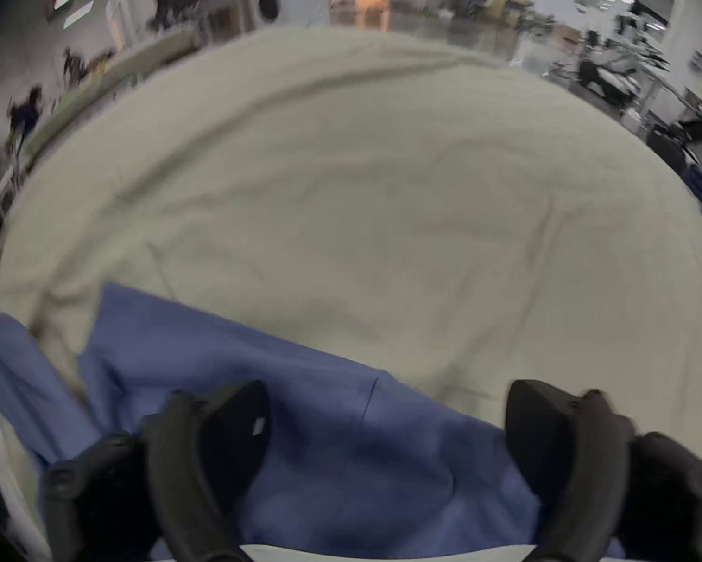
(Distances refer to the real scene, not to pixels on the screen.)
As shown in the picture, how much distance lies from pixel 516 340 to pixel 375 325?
79 millimetres

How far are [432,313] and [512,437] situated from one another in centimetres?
7.4

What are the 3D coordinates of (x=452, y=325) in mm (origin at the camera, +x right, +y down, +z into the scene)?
(52, 24, 129)

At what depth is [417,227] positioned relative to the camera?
0.16 meters

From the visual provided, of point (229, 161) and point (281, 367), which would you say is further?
point (229, 161)

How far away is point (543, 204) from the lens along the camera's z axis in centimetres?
17.1

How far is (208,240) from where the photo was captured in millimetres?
160

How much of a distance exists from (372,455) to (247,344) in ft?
0.25

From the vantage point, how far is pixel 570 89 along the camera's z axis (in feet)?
5.41

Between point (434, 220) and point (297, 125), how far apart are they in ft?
0.54

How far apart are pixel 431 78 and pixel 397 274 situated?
0.33 meters

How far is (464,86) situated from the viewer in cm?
28.6

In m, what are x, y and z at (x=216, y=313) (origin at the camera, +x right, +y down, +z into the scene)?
(-0.075, 0.018, 0.136)

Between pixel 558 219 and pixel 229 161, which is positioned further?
pixel 229 161

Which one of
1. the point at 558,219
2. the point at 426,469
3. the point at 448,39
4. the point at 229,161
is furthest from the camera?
the point at 448,39

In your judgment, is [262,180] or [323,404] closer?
[323,404]

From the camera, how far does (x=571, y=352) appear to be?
116mm

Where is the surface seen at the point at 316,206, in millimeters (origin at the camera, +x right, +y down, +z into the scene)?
(-24, -49, 170)

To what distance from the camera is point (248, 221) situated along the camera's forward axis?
6.52 inches

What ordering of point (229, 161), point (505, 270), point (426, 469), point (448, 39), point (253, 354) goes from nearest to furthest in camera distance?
point (426, 469) → point (253, 354) → point (505, 270) → point (229, 161) → point (448, 39)

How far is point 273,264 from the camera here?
0.491ft

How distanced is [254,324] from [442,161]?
18.5cm

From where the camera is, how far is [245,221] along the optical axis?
0.543 feet
